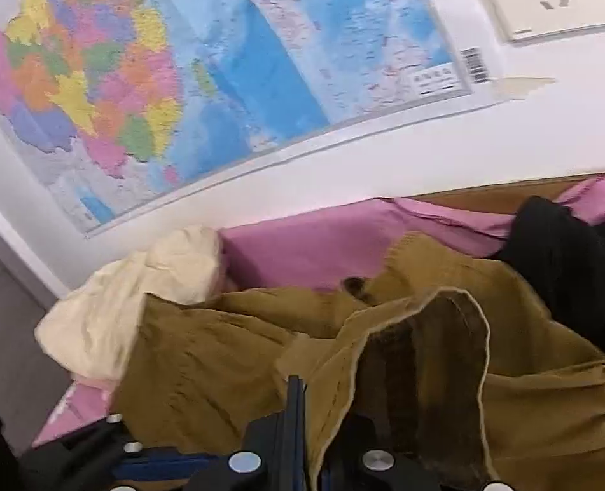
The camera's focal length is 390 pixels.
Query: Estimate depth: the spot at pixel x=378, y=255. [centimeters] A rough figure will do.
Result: Somewhere near 39 cm.
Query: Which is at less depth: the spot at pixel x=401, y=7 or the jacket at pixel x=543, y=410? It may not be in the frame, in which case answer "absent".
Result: The jacket at pixel x=543, y=410 is closer.
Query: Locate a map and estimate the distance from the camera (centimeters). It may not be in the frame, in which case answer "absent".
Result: x=187, y=28, 34 cm
